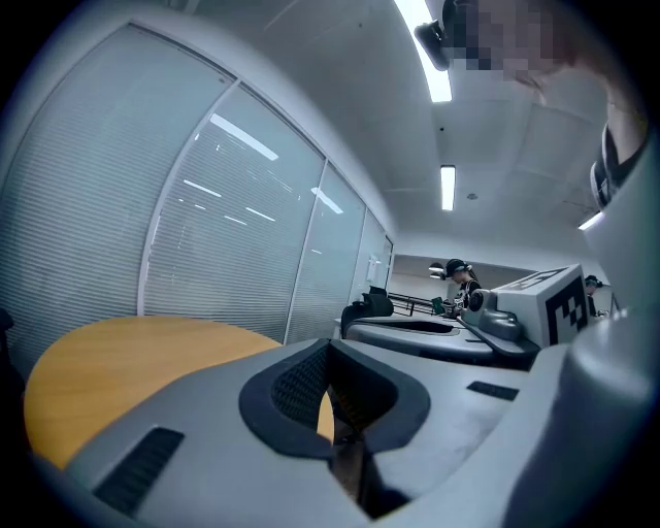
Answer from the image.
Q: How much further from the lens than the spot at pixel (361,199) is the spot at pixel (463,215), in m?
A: 0.96 m.
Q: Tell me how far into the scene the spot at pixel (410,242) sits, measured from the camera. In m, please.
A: 3.58 m.
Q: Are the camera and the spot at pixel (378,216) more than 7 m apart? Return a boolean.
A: False
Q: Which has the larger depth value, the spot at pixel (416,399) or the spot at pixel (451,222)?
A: The spot at pixel (451,222).
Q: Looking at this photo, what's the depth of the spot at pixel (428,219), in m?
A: 3.49 m.
